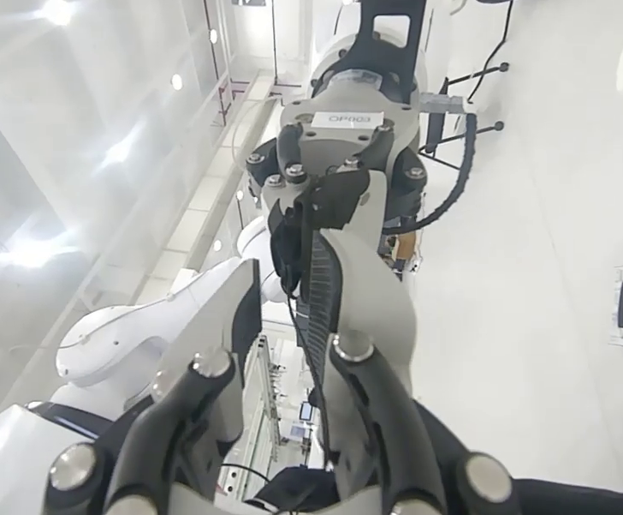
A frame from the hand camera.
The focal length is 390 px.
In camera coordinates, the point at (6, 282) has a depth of 4.13m.
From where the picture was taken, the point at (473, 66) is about 3.22m away.
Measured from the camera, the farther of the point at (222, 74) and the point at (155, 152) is the point at (222, 74).
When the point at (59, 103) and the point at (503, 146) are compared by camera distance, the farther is the point at (59, 103).
